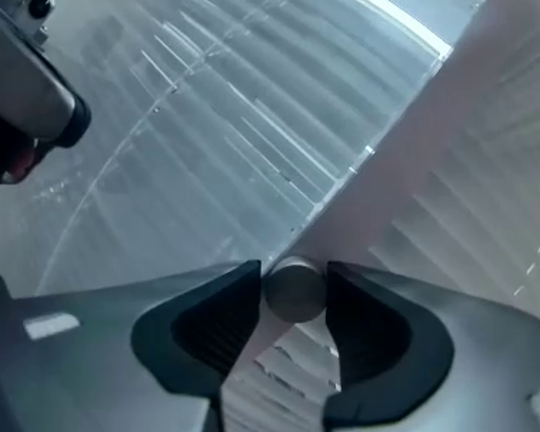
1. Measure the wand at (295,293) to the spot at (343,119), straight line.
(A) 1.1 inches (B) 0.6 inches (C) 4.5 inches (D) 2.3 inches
(C)
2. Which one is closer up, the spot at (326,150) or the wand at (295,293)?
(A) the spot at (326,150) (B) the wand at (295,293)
(B)
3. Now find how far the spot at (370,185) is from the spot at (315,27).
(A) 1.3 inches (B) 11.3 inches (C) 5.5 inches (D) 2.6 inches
(C)
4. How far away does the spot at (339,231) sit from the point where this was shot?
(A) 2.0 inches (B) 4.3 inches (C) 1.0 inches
(B)
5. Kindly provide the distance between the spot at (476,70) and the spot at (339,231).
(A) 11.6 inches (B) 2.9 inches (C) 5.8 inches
(C)
